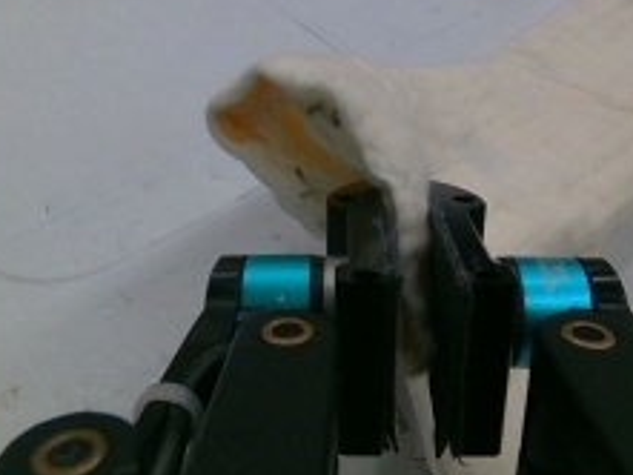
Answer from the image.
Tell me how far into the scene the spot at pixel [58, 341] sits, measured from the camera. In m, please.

Maybe 0.157 m.

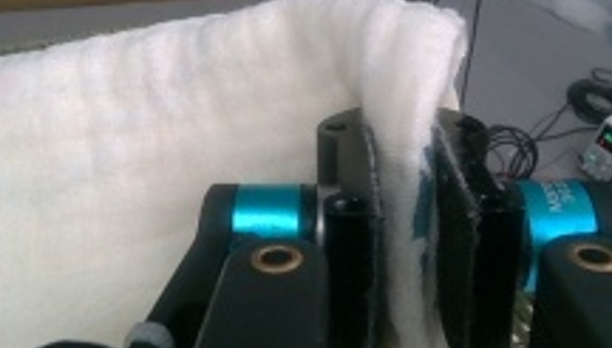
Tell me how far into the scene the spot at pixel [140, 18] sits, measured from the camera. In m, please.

Maybe 1.699 m.

